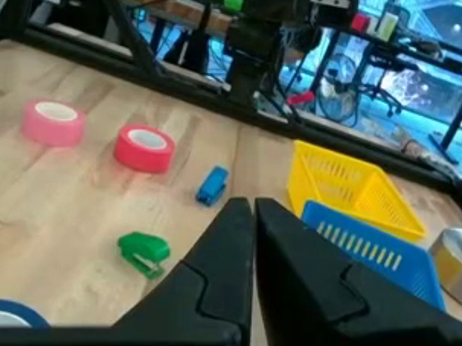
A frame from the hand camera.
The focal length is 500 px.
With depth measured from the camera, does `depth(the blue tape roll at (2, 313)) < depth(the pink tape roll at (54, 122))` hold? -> Yes.
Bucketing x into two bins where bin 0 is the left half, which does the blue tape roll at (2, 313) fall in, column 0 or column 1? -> Column 0.
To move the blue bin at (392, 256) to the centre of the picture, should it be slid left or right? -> Left.
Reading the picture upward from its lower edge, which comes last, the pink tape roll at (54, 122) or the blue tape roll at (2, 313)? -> The pink tape roll.
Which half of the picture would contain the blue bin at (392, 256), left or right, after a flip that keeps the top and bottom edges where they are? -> Left.
